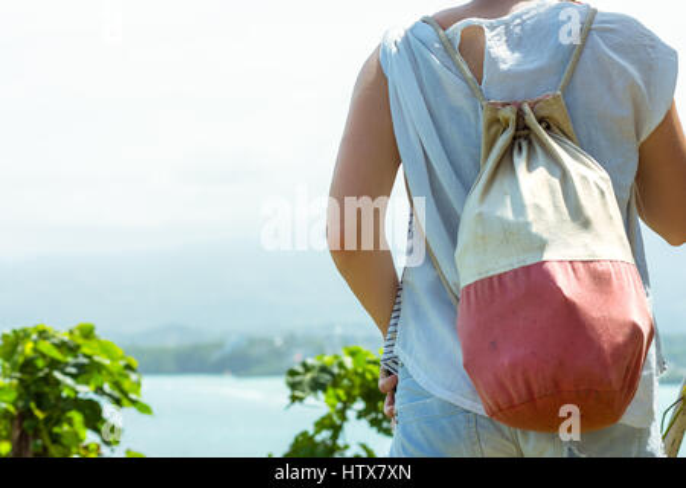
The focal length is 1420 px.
Prompt: How much is the distance from point (525,217) to the denim shorts at (496,436)? [cm] A rough figure will do. Just the number.
Response: 30

Prompt: Can you estimate how far the drawstring backpack at (546,270) is from point (345,160)? [cm] A rough figure will do. Just the number.
Response: 41

Prompt: Tell me the distance from the camera to the denim shorts at (496,436). [cm] A rough figure will do. Just the number.
Response: 192

